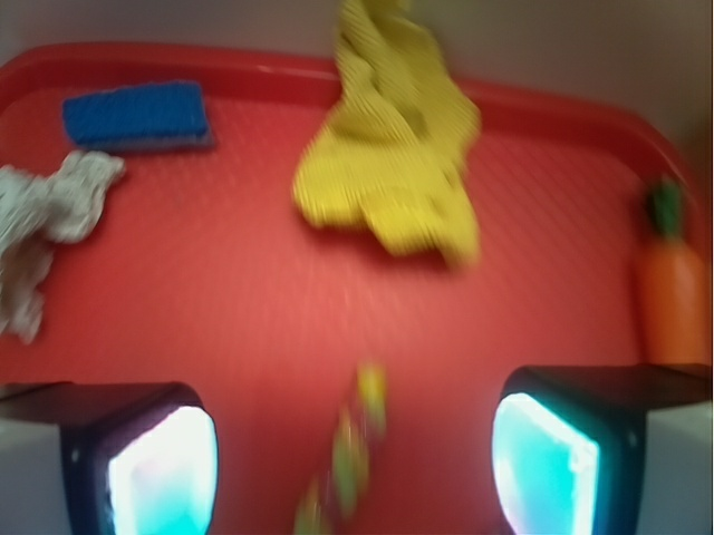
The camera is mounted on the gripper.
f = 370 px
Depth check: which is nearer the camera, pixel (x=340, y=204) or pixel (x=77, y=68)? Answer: pixel (x=340, y=204)
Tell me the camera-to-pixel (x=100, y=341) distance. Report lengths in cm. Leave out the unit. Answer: 16.6
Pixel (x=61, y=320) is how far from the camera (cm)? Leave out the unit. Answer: 16.8
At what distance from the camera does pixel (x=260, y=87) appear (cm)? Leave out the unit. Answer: 18.8
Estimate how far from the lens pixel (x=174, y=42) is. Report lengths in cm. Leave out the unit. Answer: 18.3
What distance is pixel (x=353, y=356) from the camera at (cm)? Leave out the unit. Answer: 16.8
